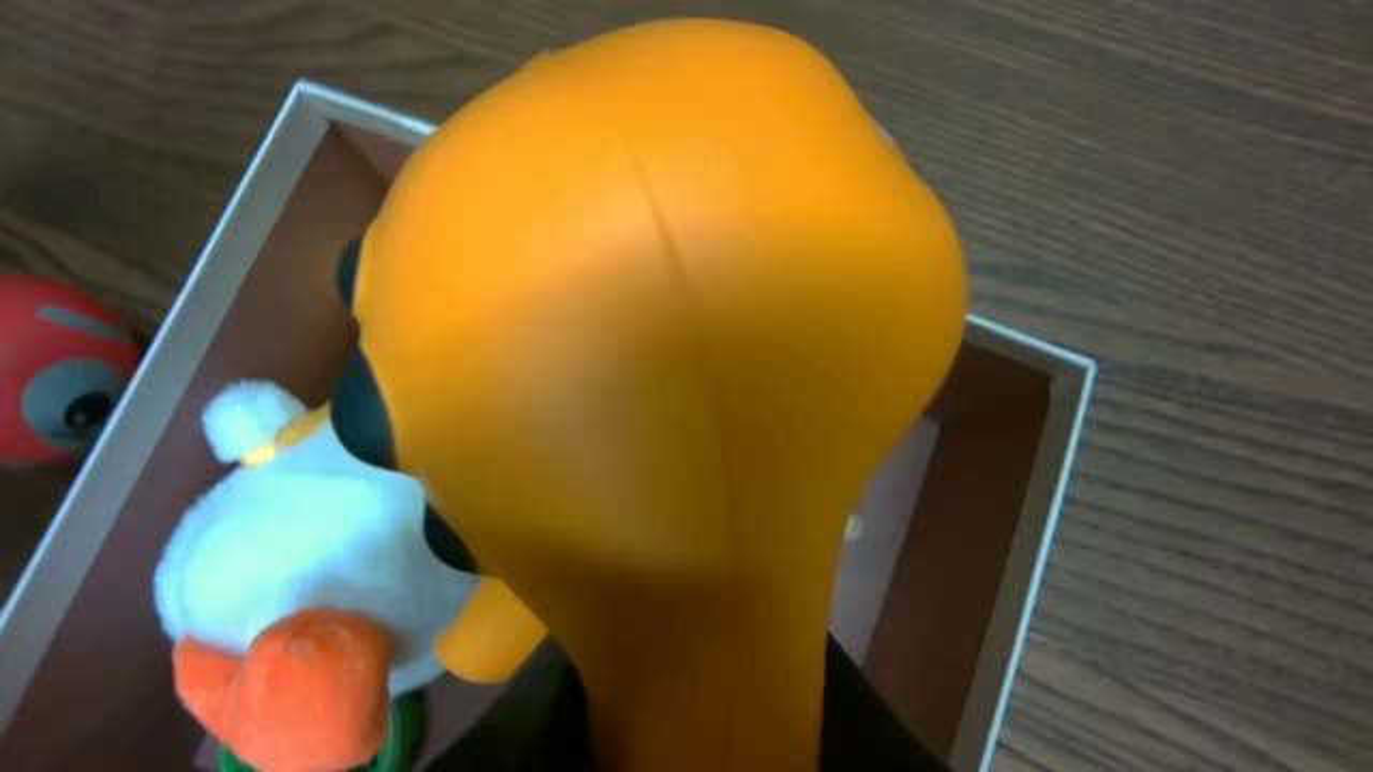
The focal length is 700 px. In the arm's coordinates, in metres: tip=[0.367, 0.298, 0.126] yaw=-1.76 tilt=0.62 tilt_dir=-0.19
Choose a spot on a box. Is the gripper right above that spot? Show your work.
Box: at (940, 565)
Going straight down, the gripper lands at: (678, 638)
Error right in the picture ≈ 0.069 m
Error up in the picture ≈ 0.004 m
Picture right, in the arm's axes = (cos(yaw), sin(yaw)) = (cos(-1.76), sin(-1.76)) = (-0.188, -0.982)
Picture up, in the arm's axes = (-sin(yaw), cos(yaw)) = (0.982, -0.188)
Move = error right × picture right + error up × picture up = 0.069 × (-0.188, -0.982) + 0.004 × (0.982, -0.188) = (-0.009, -0.069) m
New position = tip + move = (0.367, 0.298) + (-0.009, -0.069) = (0.358, 0.229) m
Length of the move = √((-0.009)² + (-0.069)²) = 0.070 m
Lined up (within 0.02 m)? 0.070 ≥ 0.02, so no
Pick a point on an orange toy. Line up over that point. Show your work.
Orange toy: at (659, 297)
Going straight down, the gripper lands at: (678, 638)
Error right in the picture ≈ -0.001 m
Error up in the picture ≈ 0.034 m
Picture right, in the arm's axes = (cos(yaw), sin(yaw)) = (cos(-1.76), sin(-1.76)) = (-0.188, -0.982)
Picture up, in the arm's axes = (-sin(yaw), cos(yaw)) = (0.982, -0.188)
Move = error right × picture right + error up × picture up = -0.001 × (-0.188, -0.982) + 0.034 × (0.982, -0.188) = (0.034, -0.005) m
New position = tip + move = (0.367, 0.298) + (0.034, -0.005) = (0.401, 0.293) m
Length of the move = √(0.034² + (-0.005)²) = 0.034 m
Already lined up (within 0.02 m)? 0.034 ≥ 0.02, so no
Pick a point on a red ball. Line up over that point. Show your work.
Red ball: at (69, 350)
Going straight down, the gripper lands at: (678, 638)
Error right in the picture ≈ -0.185 m
Error up in the picture ≈ 0.064 m
Picture right, in the arm's axes = (cos(yaw), sin(yaw)) = (cos(-1.76), sin(-1.76)) = (-0.188, -0.982)
Picture up, in the arm's axes = (-sin(yaw), cos(yaw)) = (0.982, -0.188)
Move = error right × picture right + error up × picture up = -0.185 × (-0.188, -0.982) + 0.064 × (0.982, -0.188) = (0.098, 0.170) m
New position = tip + move = (0.367, 0.298) + (0.098, 0.170) = (0.465, 0.468) m
Length of the move = √(0.098² + 0.170²) = 0.196 m
Already lined up (within 0.02 m)? 0.196 ≥ 0.02, so no
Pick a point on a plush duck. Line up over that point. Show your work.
Plush duck: at (307, 592)
Going straight down, the gripper lands at: (678, 638)
Error right in the picture ≈ -0.083 m
Error up in the picture ≈ -0.001 m
Picture right, in the arm's axes = (cos(yaw), sin(yaw)) = (cos(-1.76), sin(-1.76)) = (-0.188, -0.982)
Picture up, in the arm's axes = (-sin(yaw), cos(yaw)) = (0.982, -0.188)
Move = error right × picture right + error up × picture up = -0.083 × (-0.188, -0.982) + (-0.001) × (0.982, -0.188) = (0.015, 0.082) m
New position = tip + move = (0.367, 0.298) + (0.015, 0.082) = (0.382, 0.380) m
Length of the move = √(0.015² + 0.082²) = 0.083 m
Already lined up (within 0.02 m)? 0.083 ≥ 0.02, so no
